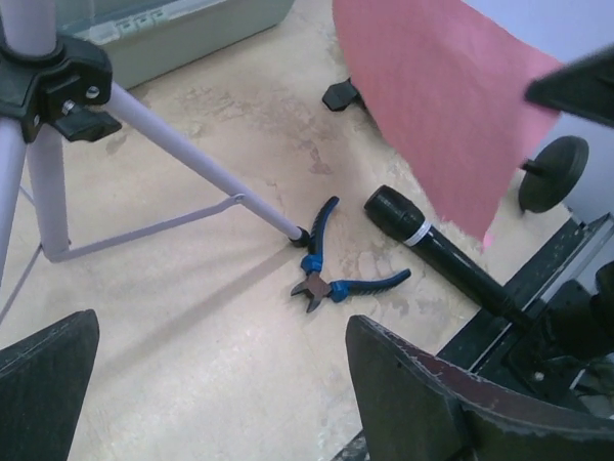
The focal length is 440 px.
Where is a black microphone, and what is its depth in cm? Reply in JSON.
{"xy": [392, 210], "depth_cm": 49.5}
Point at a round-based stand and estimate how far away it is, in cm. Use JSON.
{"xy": [555, 171], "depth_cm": 56.9}
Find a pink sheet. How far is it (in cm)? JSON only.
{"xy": [443, 71], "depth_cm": 33.6}
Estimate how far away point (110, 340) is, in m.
0.37
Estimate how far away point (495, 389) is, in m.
0.09
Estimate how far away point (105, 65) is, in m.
0.20
